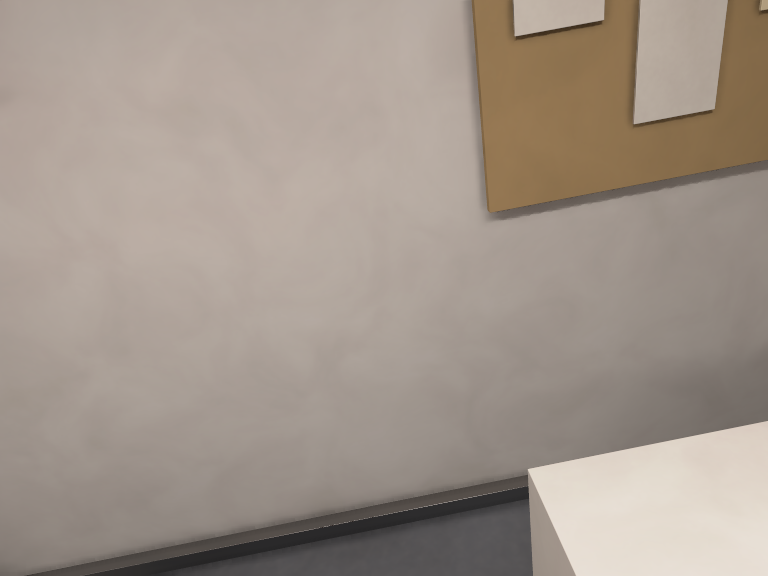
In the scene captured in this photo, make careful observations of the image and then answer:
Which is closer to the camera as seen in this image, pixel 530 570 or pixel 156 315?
pixel 156 315

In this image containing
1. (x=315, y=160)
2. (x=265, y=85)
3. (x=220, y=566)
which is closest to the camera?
(x=265, y=85)

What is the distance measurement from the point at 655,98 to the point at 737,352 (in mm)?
1188

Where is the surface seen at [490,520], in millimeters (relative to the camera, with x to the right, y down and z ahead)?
(452, 987, 2276)

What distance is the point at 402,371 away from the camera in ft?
6.682

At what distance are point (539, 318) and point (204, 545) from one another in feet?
5.587

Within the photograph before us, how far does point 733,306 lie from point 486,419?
1043 mm

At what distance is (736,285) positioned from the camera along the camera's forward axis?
201.8cm

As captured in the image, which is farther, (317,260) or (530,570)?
(530,570)

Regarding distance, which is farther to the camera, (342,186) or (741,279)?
(741,279)

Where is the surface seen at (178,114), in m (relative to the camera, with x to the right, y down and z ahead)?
(-0.592, -0.500, 1.546)

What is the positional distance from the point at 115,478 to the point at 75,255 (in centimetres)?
96.2

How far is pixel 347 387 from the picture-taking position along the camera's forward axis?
6.705 feet

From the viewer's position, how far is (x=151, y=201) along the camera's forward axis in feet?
5.413

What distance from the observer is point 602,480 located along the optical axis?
909 millimetres

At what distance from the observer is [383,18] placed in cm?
148.9

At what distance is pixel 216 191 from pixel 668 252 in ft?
5.150

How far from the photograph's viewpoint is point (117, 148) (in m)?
1.570

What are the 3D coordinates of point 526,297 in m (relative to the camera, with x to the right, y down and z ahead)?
(0.517, 0.034, 1.946)

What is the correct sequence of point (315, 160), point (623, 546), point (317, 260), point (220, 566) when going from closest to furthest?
point (623, 546)
point (315, 160)
point (317, 260)
point (220, 566)

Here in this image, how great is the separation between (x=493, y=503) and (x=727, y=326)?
1.195m

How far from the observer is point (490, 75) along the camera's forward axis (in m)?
1.519

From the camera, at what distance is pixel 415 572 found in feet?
6.969
